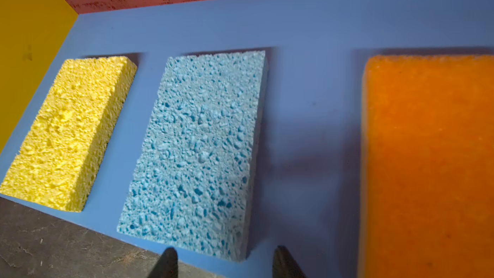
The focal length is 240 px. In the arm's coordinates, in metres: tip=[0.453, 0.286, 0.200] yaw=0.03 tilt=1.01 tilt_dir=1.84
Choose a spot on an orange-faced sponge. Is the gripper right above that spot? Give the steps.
Orange-faced sponge: at (462, 268)
Spot straight below the gripper: (235, 262)
Error right in the image ≈ 0.086 m
Error up in the image ≈ -0.003 m
Image right, in the arm's axes = (cos(yaw), sin(yaw)) = (cos(0.03), sin(0.03)) = (1.000, 0.030)
Image up, in the arm's axes = (-sin(yaw), cos(yaw)) = (-0.030, 1.000)
Move = error right · image right + error up · image up = 0.086 · (1.000, 0.030) + (-0.003) · (-0.030, 1.000) = (0.086, 0.000) m
New position = tip + move = (0.453, 0.286) + (0.086, 0.000) = (0.539, 0.286) m
Length of the move = √(0.086² + 0.000²) = 0.086 m
Lined up (within 0.02 m)? 0.086 ≥ 0.02, so no
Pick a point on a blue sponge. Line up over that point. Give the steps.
Blue sponge: at (188, 200)
Spot straight below the gripper: (235, 262)
Error right in the image ≈ -0.026 m
Error up in the image ≈ 0.029 m
Image right, in the arm's axes = (cos(yaw), sin(yaw)) = (cos(0.03), sin(0.03)) = (1.000, 0.030)
Image up, in the arm's axes = (-sin(yaw), cos(yaw)) = (-0.030, 1.000)
Move = error right · image right + error up · image up = -0.026 · (1.000, 0.030) + 0.029 · (-0.030, 1.000) = (-0.027, 0.028) m
New position = tip + move = (0.453, 0.286) + (-0.027, 0.028) = (0.426, 0.314) m
Length of the move = √((-0.027)² + 0.028²) = 0.039 m
Lined up to begin with (within 0.02 m)? 0.039 ≥ 0.02, so no
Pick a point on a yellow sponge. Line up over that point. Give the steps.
Yellow sponge: at (49, 178)
Spot straight below the gripper: (235, 262)
Error right in the image ≈ -0.138 m
Error up in the image ≈ 0.051 m
Image right, in the arm's axes = (cos(yaw), sin(yaw)) = (cos(0.03), sin(0.03)) = (1.000, 0.030)
Image up, in the arm's axes = (-sin(yaw), cos(yaw)) = (-0.030, 1.000)
Move = error right · image right + error up · image up = -0.138 · (1.000, 0.030) + 0.051 · (-0.030, 1.000) = (-0.140, 0.047) m
New position = tip + move = (0.453, 0.286) + (-0.140, 0.047) = (0.313, 0.333) m
Length of the move = √((-0.140)² + 0.047²) = 0.148 m
Lined up to begin with (within 0.02 m)? 0.148 ≥ 0.02, so no
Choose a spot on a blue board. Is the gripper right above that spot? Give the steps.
Blue board: at (490, 11)
Spot straight below the gripper: (235, 262)
Error right in the image ≈ 0.156 m
Error up in the image ≈ 0.120 m
Image right, in the arm's axes = (cos(yaw), sin(yaw)) = (cos(0.03), sin(0.03)) = (1.000, 0.030)
Image up, in the arm's axes = (-sin(yaw), cos(yaw)) = (-0.030, 1.000)
Move = error right · image right + error up · image up = 0.156 · (1.000, 0.030) + 0.120 · (-0.030, 1.000) = (0.152, 0.125) m
New position = tip + move = (0.453, 0.286) + (0.152, 0.125) = (0.605, 0.411) m
Length of the move = √(0.152² + 0.125²) = 0.197 m
Lined up (within 0.02 m)? 0.197 ≥ 0.02, so no
